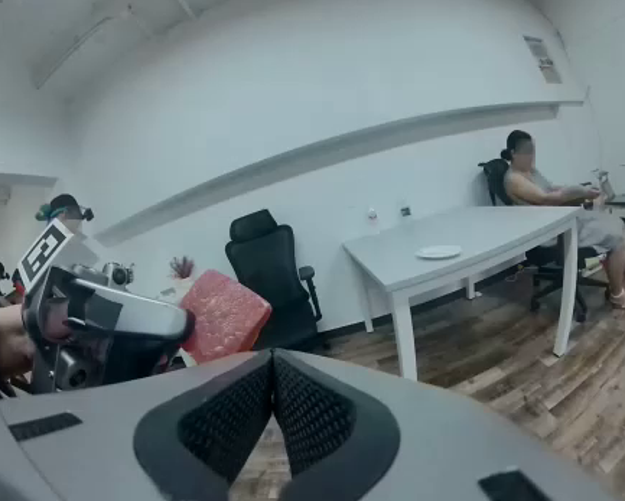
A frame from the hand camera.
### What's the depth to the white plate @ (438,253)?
78.6 centimeters

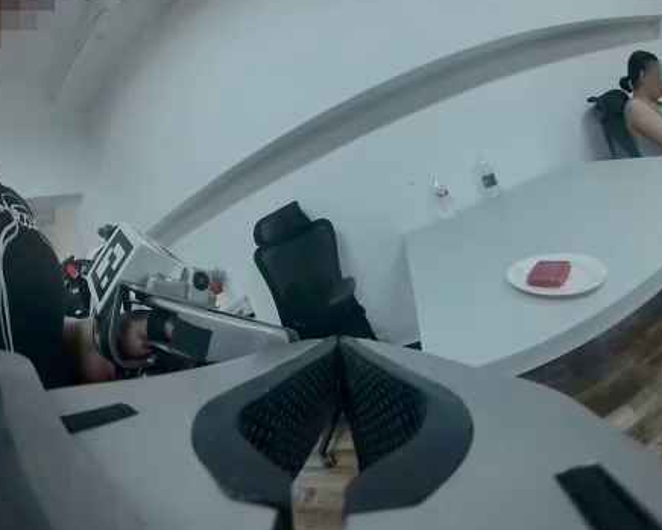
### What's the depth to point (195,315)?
13.5 centimeters

